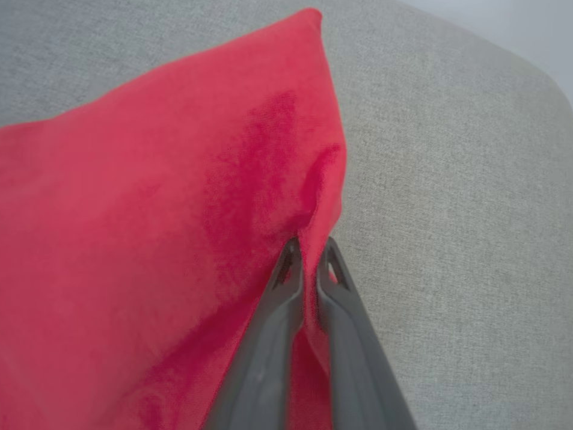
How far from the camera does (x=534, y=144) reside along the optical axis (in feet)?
0.832

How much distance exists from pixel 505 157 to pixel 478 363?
6.73 inches

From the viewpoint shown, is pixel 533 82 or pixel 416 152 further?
pixel 533 82

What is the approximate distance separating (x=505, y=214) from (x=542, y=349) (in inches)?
4.18

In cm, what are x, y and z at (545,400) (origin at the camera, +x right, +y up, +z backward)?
(18.9, -13.6, -18.3)

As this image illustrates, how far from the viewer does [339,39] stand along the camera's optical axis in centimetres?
23.6

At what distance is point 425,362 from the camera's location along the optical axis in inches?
6.76

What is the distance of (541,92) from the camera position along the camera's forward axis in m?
0.290

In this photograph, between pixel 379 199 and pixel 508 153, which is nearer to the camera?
pixel 379 199

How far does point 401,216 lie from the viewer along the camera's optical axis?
19.6 centimetres

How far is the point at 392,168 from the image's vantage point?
0.677 feet

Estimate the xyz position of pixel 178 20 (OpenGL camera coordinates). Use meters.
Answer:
(-0.071, 0.129, -0.212)

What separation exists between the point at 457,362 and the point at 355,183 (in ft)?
0.448

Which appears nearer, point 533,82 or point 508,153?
point 508,153

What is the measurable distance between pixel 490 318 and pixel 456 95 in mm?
185

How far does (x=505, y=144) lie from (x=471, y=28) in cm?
28.4

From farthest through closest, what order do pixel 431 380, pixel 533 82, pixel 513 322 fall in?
pixel 533 82, pixel 513 322, pixel 431 380

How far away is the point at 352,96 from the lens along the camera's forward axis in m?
0.219

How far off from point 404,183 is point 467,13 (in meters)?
0.370

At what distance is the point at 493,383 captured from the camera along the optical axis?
17.7 cm

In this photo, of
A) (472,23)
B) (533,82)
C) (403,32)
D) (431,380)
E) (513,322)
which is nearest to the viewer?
(431,380)

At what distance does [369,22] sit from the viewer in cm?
25.3

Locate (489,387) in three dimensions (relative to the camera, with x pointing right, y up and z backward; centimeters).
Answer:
(13.6, -11.6, -17.6)
